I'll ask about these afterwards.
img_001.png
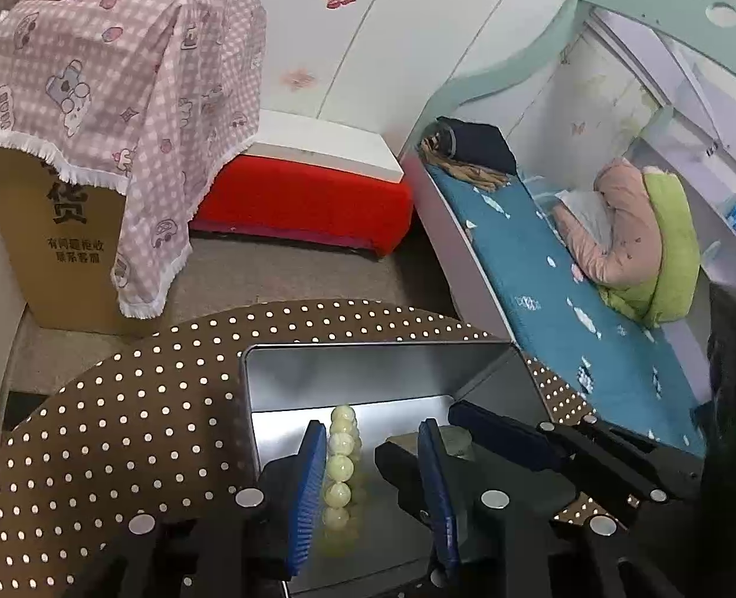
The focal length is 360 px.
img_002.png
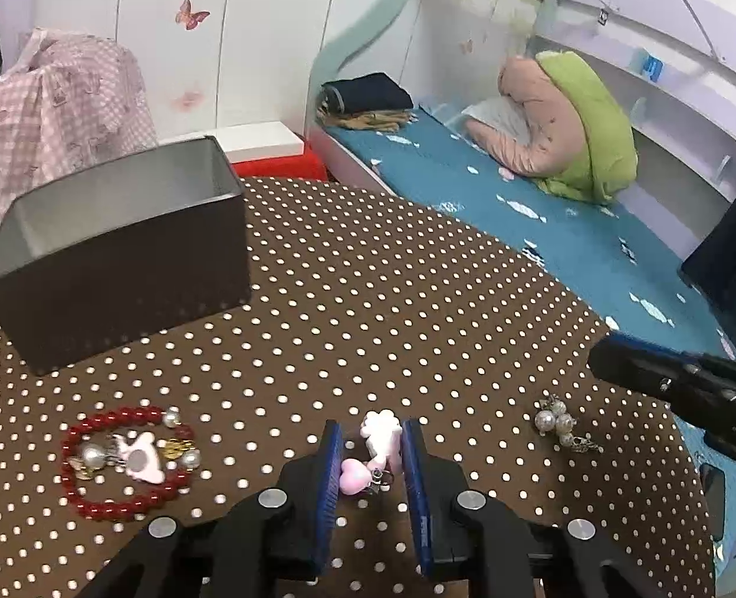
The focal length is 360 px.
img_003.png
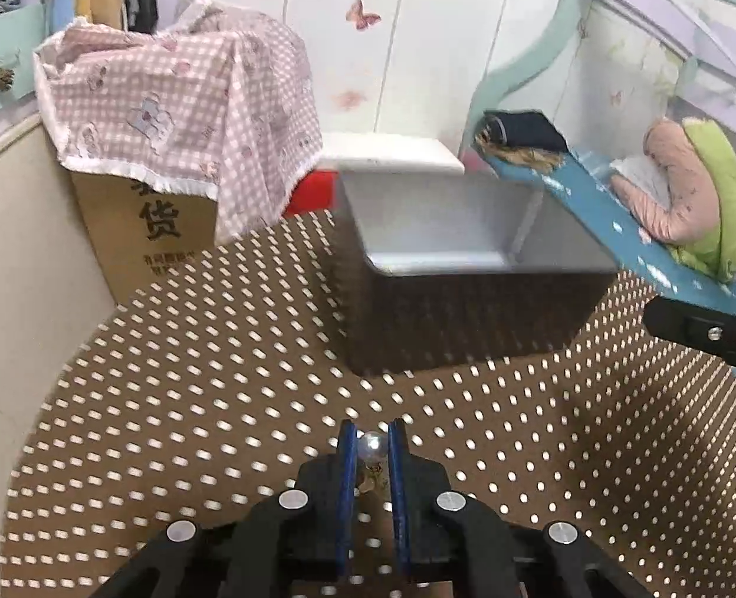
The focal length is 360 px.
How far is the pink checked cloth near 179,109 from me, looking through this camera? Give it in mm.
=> 531 mm
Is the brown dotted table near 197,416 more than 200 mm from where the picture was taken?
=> No
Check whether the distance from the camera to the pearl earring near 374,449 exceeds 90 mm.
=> Yes
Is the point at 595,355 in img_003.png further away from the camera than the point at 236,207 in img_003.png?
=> No
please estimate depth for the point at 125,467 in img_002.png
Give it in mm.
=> 119 mm
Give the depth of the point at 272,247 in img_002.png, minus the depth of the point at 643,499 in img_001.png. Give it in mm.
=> 149 mm
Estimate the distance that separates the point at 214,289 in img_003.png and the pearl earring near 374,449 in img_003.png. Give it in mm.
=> 152 mm
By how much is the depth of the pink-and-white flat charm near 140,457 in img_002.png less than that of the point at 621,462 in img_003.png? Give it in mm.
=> 33 mm
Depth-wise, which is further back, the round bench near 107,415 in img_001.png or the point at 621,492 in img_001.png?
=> The round bench near 107,415 in img_001.png
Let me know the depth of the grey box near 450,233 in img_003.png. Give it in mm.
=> 246 mm
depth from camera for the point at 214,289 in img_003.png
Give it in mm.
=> 213 mm
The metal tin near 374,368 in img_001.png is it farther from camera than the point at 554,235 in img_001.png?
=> No
